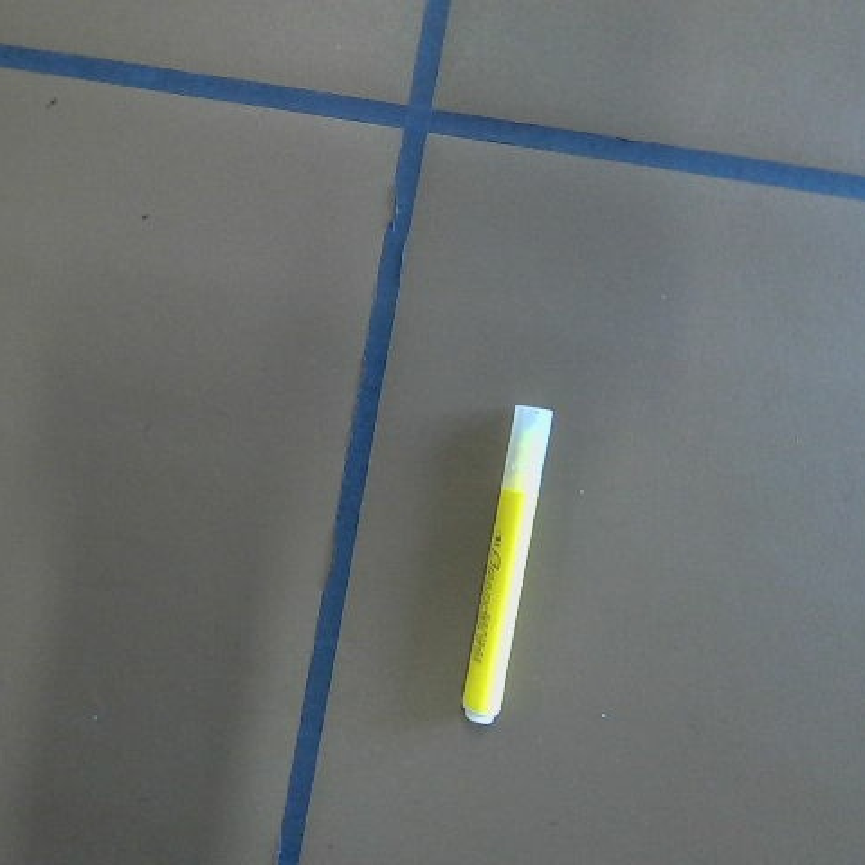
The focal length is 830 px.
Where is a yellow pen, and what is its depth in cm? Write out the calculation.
Position in the image: (532, 422)
Edge pixels: (478, 721), (534, 407)
Size in the image = sqrt((534 - 478)^2 + (721 - 407)^2) = 319 px
True size: about 13.2 cm
Depth = focal length * true size / size in the image = 830 * 13.2 / 319 = 34.3 cm
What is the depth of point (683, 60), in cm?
35.2
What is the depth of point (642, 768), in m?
0.352
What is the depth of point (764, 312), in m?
0.350
